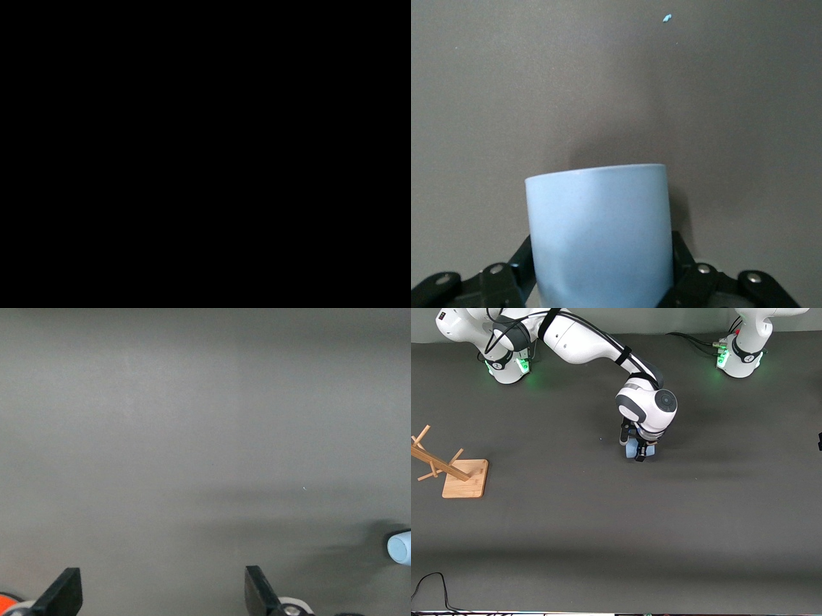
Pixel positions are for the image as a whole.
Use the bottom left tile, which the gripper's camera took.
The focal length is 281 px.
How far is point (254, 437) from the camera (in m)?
0.550
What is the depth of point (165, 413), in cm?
54.8
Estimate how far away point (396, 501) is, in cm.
56.4
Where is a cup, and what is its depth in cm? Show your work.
Pixel: (399, 548)
Endpoints: (398, 533), (398, 563)
Span in the image = 563 − 533 = 30 px
Actual span ≈ 5.6 cm
Depth = focal length × actual span / span in the image = 281 × 5.6 / 30 = 52.5 cm
